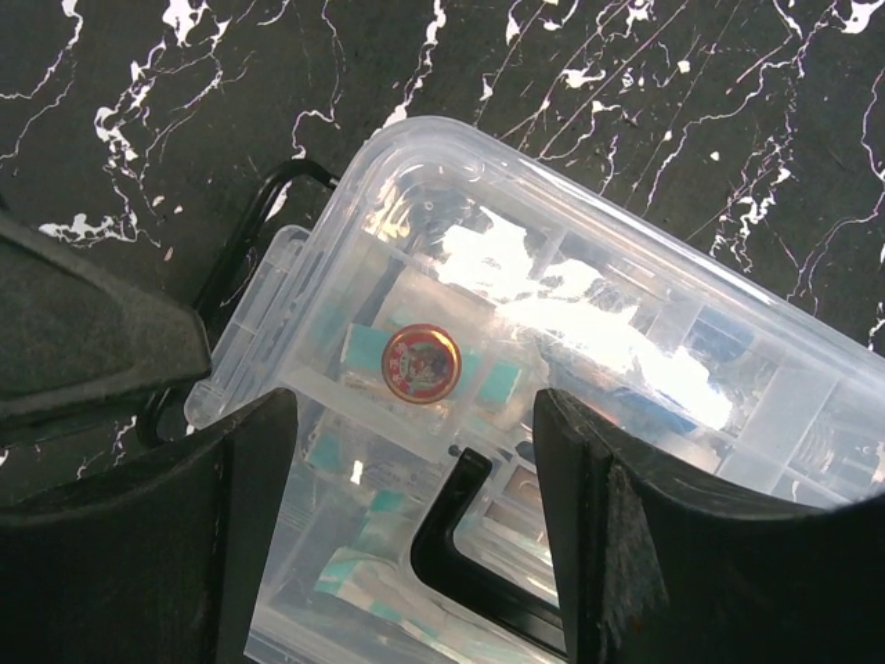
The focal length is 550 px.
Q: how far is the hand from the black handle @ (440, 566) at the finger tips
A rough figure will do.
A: 0.05 m, roughly.
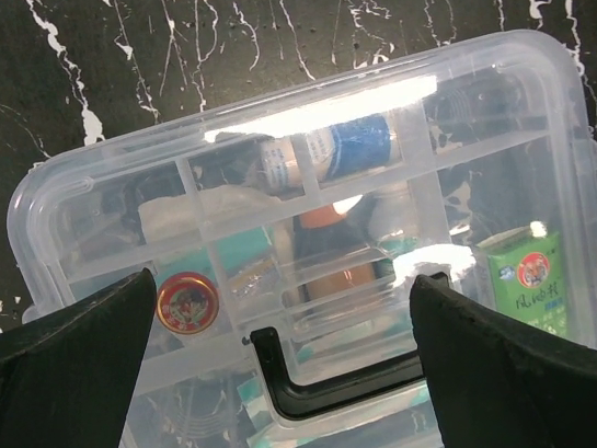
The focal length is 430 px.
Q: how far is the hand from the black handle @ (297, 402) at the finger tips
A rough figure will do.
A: 0.05 m, roughly.
